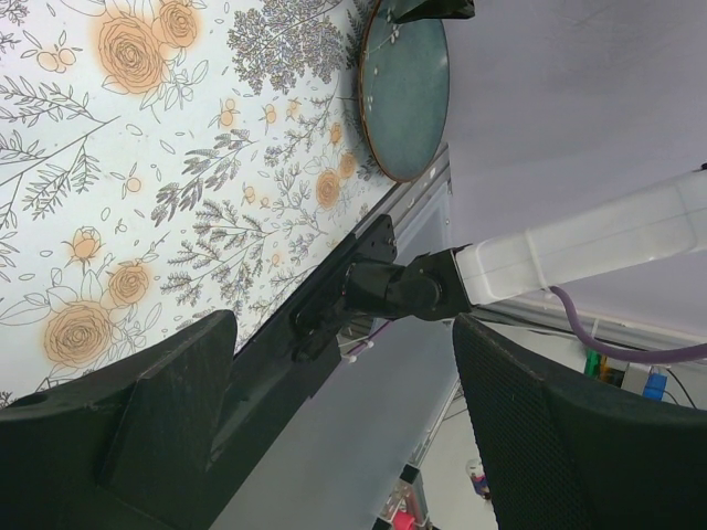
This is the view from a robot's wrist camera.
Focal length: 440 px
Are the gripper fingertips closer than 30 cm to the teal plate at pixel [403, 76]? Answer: No.
